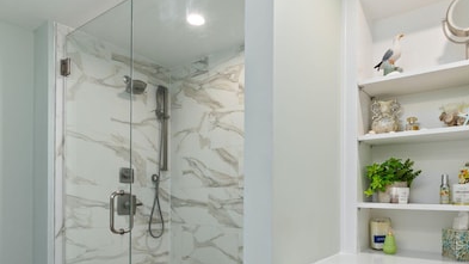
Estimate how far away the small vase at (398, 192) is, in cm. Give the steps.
Opposite edges: (399, 181), (399, 203)
Real size ≈ 10.1 cm
Size in pixels = 203 - 181 = 22 px
Focal length ≈ 330 px
Distance from the camera = focal length × real size / size in pixels = 330 × 10.1 / 22 = 151.5 cm
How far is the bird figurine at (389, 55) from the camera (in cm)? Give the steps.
Opposite edges: (403, 34), (377, 70)
Real size ≈ 20.6 cm
Size in pixels = √((403 - 377)² + (70 - 34)²) = 44 px
Distance from the camera = focal length × real size / size in pixels = 330 × 20.6 / 44 = 154.5 cm
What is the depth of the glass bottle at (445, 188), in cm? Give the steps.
Opposite edges: (444, 174), (444, 204)
Real size ≈ 12.9 cm
Size in pixels = 204 - 174 = 30 px
Distance from the camera = focal length × real size / size in pixels = 330 × 12.9 / 30 = 141.9 cm
